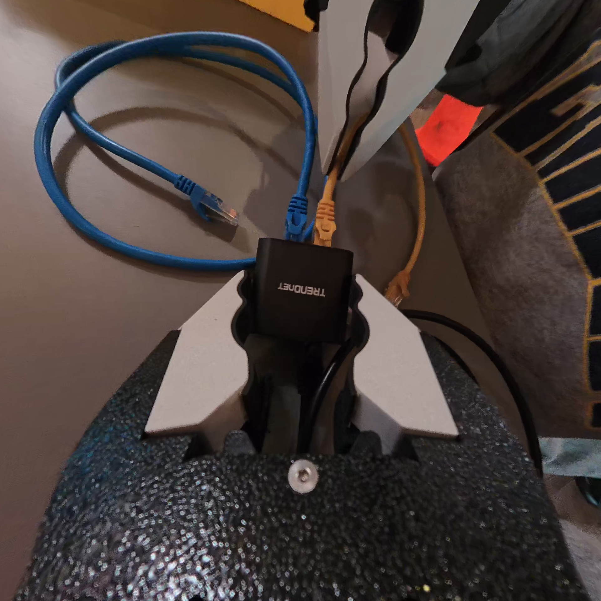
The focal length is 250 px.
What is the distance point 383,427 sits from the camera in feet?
0.215

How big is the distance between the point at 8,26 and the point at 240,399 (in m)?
0.260

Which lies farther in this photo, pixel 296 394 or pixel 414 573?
pixel 296 394

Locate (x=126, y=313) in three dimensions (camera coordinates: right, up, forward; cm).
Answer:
(-8.8, -0.7, 12.8)

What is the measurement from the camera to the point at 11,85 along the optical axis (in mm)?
141

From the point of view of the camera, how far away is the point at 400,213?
0.218 meters

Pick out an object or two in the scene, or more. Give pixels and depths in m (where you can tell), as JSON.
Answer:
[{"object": "blue cord", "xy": [48, 156]}, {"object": "black switch", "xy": [300, 289], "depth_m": 0.130}]

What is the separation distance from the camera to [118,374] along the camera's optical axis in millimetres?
119

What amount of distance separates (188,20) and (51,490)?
31.4cm

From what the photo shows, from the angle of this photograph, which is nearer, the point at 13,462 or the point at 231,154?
the point at 13,462

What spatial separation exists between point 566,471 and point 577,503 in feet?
4.700

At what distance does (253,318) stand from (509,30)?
0.333 m

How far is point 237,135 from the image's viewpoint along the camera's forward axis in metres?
0.184

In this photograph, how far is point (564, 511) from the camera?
1.056 metres

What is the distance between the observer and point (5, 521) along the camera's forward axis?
0.309 ft

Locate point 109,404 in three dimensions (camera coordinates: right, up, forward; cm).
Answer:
(-5.0, -2.7, 6.6)

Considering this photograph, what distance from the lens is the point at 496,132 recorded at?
0.242 meters

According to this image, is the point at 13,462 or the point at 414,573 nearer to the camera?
the point at 414,573
